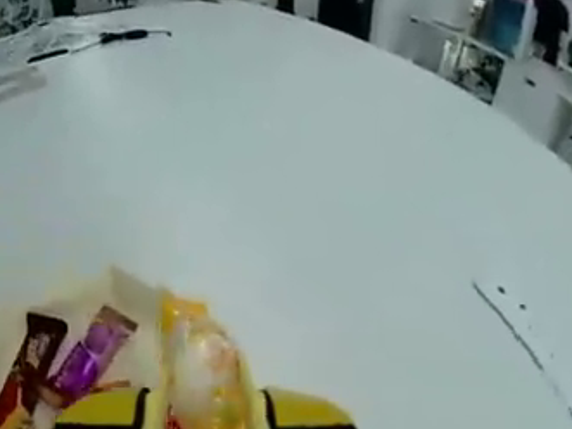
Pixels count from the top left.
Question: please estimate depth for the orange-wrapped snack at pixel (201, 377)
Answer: 12.7 centimeters

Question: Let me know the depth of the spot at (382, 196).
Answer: 44.1 centimeters

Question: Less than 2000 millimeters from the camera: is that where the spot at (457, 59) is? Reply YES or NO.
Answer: NO

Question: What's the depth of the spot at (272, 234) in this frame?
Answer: 36.4 centimeters

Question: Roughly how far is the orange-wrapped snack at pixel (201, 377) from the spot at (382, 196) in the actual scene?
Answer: 35.9 centimeters

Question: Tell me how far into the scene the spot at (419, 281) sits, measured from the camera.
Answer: 34.5 centimeters

